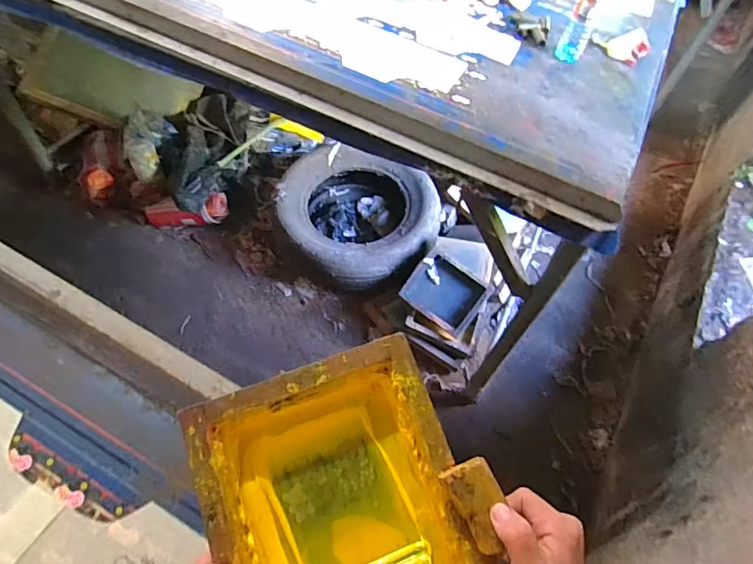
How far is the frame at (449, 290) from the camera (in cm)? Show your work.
Endpoints: (413, 271), (476, 315)
Actual span ≈ 24.8 cm
Span in pixels = √((476 − 413)² + (315 − 271)²) = 77 px
Focal length ≈ 480 px
Depth = focal length × actual span ÷ span in pixels = 480 × 24.8 ÷ 77 = 154.6 cm
